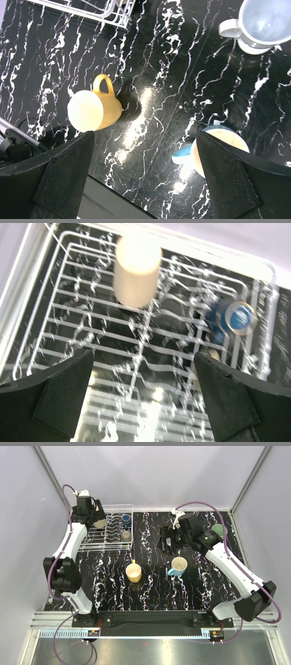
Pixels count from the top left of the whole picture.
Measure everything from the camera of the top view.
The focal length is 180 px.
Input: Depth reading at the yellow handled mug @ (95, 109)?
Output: ~33.7 cm
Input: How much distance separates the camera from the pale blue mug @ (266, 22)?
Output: ~30.6 cm
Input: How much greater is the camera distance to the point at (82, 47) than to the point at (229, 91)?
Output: ~10.7 cm
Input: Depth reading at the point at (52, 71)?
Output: ~49.4 cm
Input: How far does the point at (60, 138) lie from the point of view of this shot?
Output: ~49.4 cm
